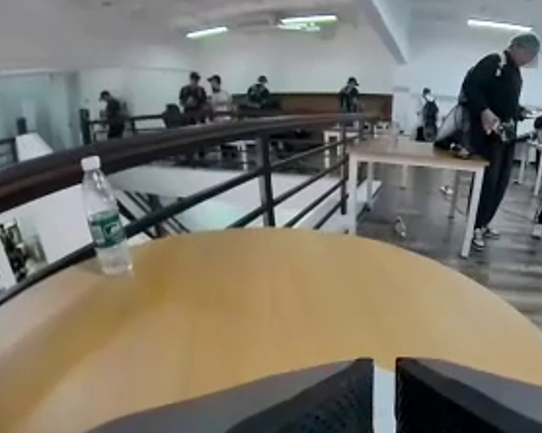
(1) Distance from camera to the surface at [316, 223]: does it exceed 3.6 m?
A: No
B: Yes
Solution: A
(2) Camera-wise, the surface at [523, 289] or the surface at [500, 149], which is closer?
A: the surface at [523, 289]
B: the surface at [500, 149]
Solution: A
(3) What distance is there between the surface at [398, 352] and the surface at [482, 270]?
A: 1.27 m
B: 1.78 m
C: 0.64 m
D: 0.90 m
Solution: B
(4) Compared with the surface at [398, 352], is the surface at [215, 168] farther from the camera?
A: Yes
B: No
Solution: A
(5) In terms of distance from the camera, by what margin does the surface at [232, 20] exceed the surface at [482, 270]?
A: 8.22 m
B: 3.84 m
C: 1.79 m
Solution: B
(6) I want to know how far the surface at [215, 168] is from the surface at [500, 149].
A: 1.19 m
B: 3.59 m
C: 0.68 m
D: 2.06 m
Solution: B
